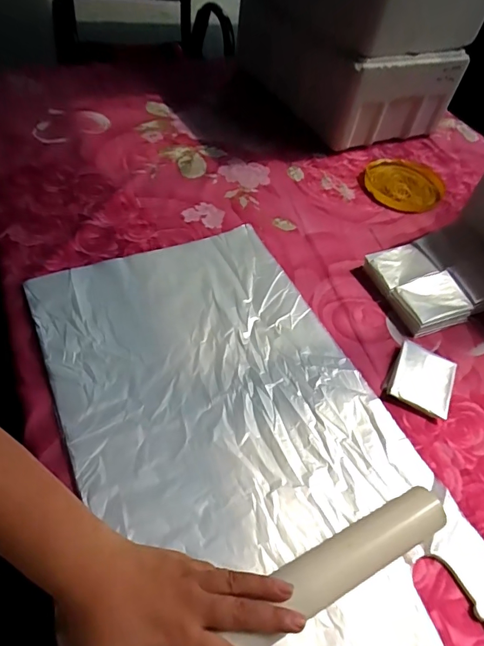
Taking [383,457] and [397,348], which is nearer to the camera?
[383,457]

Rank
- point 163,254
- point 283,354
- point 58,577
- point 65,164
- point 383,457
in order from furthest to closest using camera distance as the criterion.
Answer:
point 65,164, point 163,254, point 283,354, point 383,457, point 58,577

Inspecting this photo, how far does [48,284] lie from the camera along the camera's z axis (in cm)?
50.9

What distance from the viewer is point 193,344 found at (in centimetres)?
48.7

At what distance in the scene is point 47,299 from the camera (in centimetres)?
49.7

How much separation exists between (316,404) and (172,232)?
30.4 centimetres

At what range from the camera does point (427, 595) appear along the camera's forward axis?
363 mm

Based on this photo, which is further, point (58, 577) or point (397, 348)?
point (397, 348)

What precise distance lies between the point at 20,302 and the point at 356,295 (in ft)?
1.352

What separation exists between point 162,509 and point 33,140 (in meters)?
0.570

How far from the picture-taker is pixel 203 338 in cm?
49.4

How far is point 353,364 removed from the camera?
495mm

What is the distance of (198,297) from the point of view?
0.530 meters

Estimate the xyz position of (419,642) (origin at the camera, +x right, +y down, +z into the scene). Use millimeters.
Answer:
(140, 250, 339)

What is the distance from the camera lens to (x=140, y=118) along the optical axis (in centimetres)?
68.9

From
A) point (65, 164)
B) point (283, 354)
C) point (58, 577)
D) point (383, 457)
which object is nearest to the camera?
point (58, 577)

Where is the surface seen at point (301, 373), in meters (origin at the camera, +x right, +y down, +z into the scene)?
(0.066, 0.055, 0.480)

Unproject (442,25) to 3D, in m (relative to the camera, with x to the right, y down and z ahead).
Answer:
(0.284, -0.421, 0.612)

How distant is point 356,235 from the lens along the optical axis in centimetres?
63.1

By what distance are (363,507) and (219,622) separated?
0.169 metres

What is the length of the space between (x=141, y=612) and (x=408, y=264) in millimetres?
486

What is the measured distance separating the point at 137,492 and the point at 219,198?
1.379 feet

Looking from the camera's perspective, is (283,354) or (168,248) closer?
(283,354)
